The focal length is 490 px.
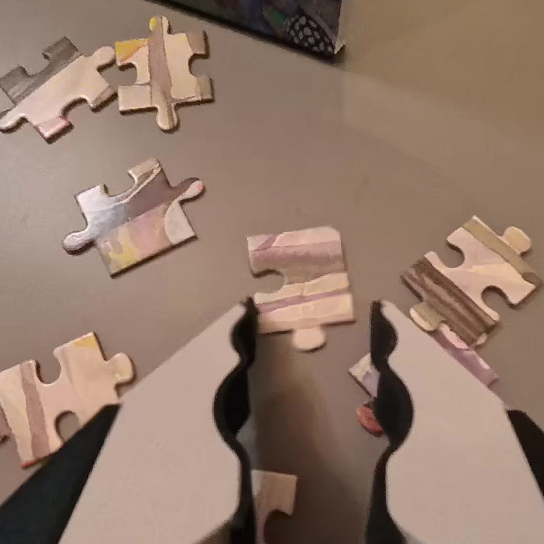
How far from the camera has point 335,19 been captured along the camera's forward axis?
0.181m

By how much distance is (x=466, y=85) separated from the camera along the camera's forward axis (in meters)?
0.185

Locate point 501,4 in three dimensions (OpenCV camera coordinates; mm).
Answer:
(90, -98, 197)

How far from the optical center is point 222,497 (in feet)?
0.232

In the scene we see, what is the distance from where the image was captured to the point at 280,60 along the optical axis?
0.197 m

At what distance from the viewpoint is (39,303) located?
16.8 cm

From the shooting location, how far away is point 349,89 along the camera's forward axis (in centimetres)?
18.9

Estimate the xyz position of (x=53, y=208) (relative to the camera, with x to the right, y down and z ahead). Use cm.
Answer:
(-7.3, -1.9, 18.2)

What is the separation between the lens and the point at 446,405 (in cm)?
8.8

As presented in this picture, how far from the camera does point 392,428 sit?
3.97 inches

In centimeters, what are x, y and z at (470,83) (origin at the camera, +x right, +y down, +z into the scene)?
(7.4, -6.6, 18.5)

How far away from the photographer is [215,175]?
18.1 cm
